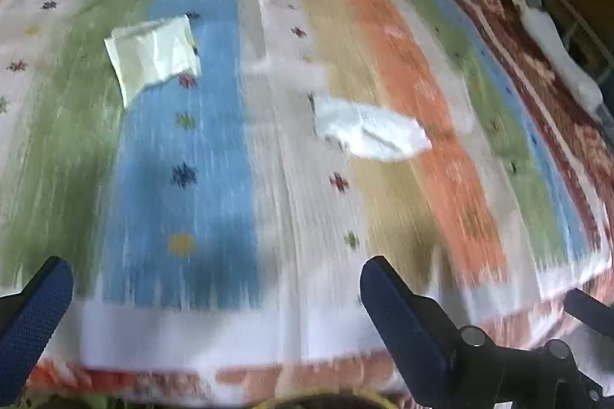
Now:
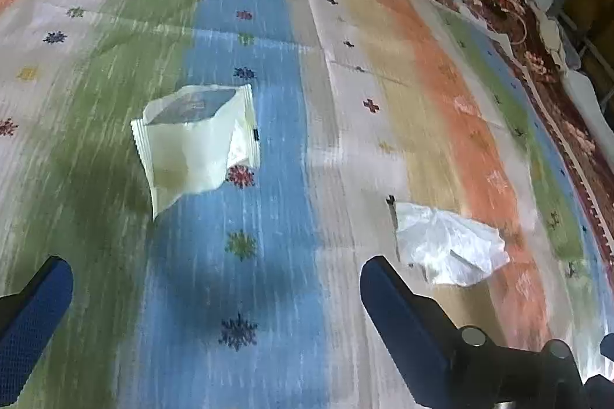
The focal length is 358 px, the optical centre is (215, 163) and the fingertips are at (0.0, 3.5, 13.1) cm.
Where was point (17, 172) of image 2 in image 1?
[30, 91]
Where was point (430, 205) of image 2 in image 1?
[348, 99]
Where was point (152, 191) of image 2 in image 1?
[123, 91]
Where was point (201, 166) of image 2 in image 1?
[151, 63]
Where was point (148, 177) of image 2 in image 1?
[120, 82]
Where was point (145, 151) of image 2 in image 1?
[116, 62]
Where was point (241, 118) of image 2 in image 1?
[182, 38]
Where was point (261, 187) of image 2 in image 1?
[202, 87]
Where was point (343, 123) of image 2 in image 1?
[270, 44]
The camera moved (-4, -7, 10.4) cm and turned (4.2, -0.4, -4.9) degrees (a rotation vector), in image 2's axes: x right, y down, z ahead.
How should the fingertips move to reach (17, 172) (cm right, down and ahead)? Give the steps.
Match in image 1: (30, 91)
Lens distortion: too large to triangulate
Depth ≈ 22.3 cm
Right of the camera ≈ -13.9 cm
Down from the camera ≈ 0.6 cm
Offset = (right, down, depth) − fingertips = (-13.9, 0.6, 22.3) − (0.0, 3.5, 13.1) = (-13.9, -2.9, 9.2) cm
If I closed now, would that point be between the fingertips? no
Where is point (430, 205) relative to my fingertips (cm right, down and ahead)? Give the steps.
Match in image 1: (348, 99)
Lens distortion: too large to triangulate
Depth ≈ 29.2 cm
Right of the camera ≈ 20.2 cm
Down from the camera ≈ 4.0 cm
Offset = (right, down, depth) − fingertips = (20.2, 4.0, 29.2) − (0.0, 3.5, 13.1) = (20.2, 0.5, 16.1) cm
If I closed now, would that point be between the fingertips? no
